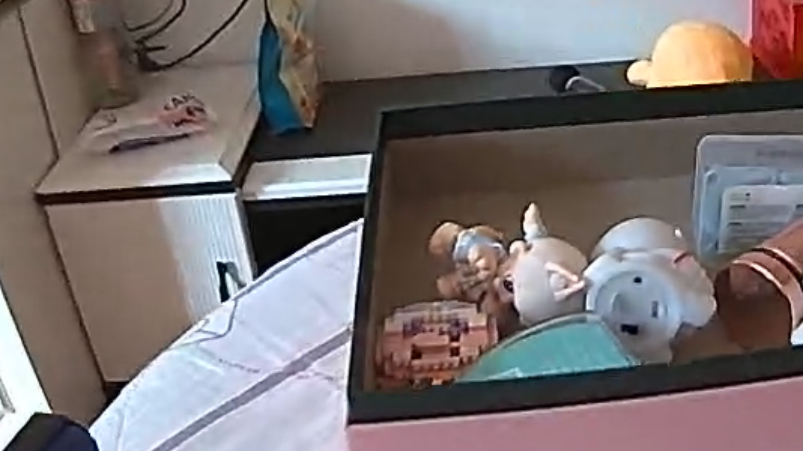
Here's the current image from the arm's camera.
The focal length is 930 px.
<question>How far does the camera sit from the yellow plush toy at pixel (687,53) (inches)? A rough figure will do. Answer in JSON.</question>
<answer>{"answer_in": 51}</answer>
